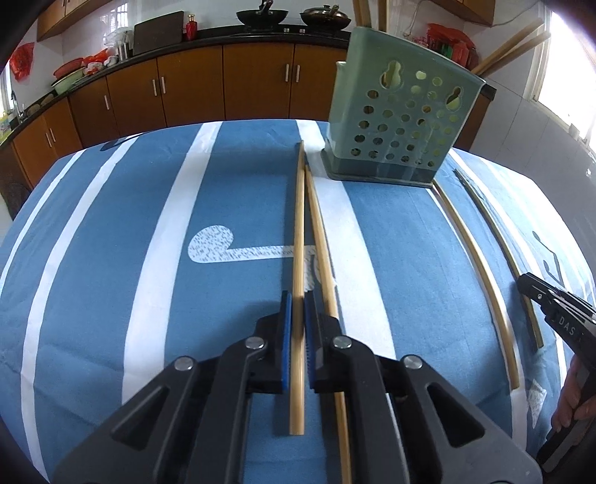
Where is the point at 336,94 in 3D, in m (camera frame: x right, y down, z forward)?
(0.036, -0.135, 0.175)

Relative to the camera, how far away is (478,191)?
0.822 feet

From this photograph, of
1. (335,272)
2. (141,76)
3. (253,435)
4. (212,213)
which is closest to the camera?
(253,435)

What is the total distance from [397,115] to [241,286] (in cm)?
18.2

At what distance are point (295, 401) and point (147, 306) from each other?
0.10m

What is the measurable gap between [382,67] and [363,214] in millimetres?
123

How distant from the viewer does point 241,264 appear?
14.6 cm

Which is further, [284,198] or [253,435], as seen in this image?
[284,198]

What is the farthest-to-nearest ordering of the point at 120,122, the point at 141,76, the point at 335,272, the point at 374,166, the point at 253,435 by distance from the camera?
the point at 120,122 > the point at 141,76 > the point at 374,166 > the point at 335,272 > the point at 253,435

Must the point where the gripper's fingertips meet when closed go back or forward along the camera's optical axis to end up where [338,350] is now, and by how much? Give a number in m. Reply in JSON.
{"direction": "back", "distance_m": 0.056}

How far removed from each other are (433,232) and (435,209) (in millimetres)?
37

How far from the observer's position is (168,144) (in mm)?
239

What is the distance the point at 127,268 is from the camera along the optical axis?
0.13 m

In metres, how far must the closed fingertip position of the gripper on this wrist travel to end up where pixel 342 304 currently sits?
0.03

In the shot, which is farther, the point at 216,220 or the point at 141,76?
the point at 141,76

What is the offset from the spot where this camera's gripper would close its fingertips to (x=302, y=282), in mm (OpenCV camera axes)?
(3, -11, 7)

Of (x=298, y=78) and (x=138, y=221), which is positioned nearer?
(x=138, y=221)

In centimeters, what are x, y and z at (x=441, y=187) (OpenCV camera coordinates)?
(17.0, -6.5, 22.6)

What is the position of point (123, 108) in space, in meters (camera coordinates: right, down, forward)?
(-1.084, -0.838, 0.922)

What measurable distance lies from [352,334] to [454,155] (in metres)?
0.37

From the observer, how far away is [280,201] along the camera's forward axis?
0.19m

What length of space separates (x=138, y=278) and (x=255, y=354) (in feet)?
0.36

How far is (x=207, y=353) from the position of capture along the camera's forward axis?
108 millimetres

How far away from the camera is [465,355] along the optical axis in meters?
0.11

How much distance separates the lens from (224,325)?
4.71 inches

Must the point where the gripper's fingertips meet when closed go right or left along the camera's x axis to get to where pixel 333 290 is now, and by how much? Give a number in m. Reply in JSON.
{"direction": "right", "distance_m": 0.022}

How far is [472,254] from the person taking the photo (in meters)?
0.17
